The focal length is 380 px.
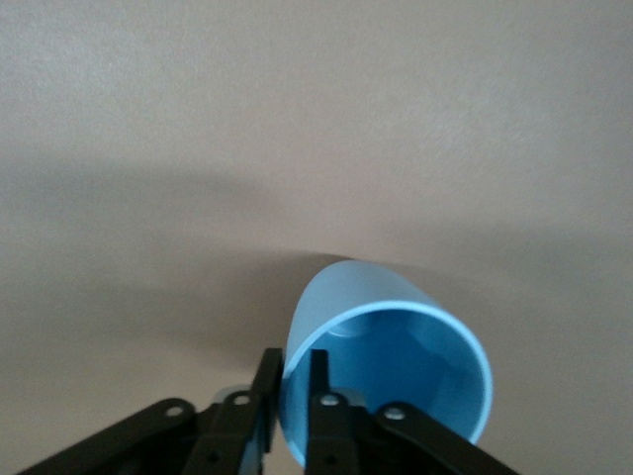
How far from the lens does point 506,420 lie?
0.829 ft

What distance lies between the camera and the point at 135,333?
0.776 ft

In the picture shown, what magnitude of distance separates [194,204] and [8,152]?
10.5 cm

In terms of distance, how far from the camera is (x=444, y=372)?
0.173 metres

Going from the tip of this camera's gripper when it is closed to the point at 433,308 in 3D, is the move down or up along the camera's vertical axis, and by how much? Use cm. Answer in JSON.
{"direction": "up", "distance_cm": 3.9}

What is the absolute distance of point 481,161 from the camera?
21.2 centimetres

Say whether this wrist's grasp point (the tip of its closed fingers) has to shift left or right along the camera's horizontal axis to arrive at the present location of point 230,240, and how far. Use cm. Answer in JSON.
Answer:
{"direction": "left", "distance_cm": 4.1}

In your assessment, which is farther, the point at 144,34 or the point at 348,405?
the point at 144,34

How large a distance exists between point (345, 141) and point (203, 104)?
79 mm

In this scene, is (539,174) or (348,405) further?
(539,174)

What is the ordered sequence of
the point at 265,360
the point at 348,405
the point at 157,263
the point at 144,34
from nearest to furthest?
1. the point at 348,405
2. the point at 265,360
3. the point at 144,34
4. the point at 157,263

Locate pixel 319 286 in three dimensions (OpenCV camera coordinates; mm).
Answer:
(0, 22, 190)

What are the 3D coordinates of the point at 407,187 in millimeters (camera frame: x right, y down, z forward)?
(50, -31, 216)

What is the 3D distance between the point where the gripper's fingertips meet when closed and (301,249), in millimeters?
83

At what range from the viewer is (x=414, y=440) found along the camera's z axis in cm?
10.0

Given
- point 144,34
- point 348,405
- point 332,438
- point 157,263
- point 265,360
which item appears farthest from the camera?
point 157,263

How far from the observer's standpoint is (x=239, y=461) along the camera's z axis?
0.285 feet

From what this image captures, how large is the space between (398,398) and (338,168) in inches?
4.84

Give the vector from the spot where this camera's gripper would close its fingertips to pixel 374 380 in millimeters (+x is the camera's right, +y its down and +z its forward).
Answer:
(39, 11, 37)

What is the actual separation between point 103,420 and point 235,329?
0.370 ft

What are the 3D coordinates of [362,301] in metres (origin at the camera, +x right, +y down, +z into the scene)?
(0.016, 0.022, 0.139)

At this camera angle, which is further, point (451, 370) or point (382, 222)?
point (382, 222)

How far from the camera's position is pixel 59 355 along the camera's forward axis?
24.0cm

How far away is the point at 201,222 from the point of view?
0.721ft

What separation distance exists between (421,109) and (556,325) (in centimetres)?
15.7

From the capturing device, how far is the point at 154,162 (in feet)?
0.695

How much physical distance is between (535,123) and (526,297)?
0.102 metres
